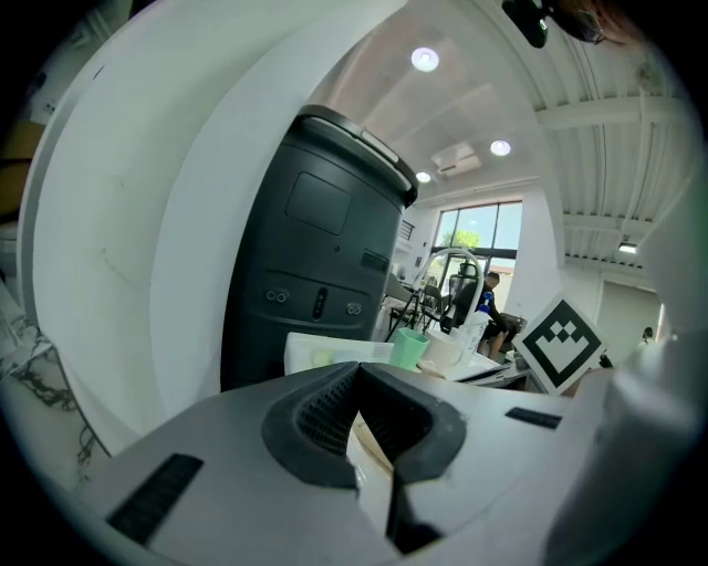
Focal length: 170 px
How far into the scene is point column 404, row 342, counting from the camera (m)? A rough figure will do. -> That's 0.31 m.
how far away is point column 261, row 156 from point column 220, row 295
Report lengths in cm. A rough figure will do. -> About 25 cm.
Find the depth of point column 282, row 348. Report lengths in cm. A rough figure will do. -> That's 40 cm.
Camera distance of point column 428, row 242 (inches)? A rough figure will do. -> Its depth is about 246 in.
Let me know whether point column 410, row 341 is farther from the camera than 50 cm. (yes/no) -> no
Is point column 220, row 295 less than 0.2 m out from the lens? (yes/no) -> no
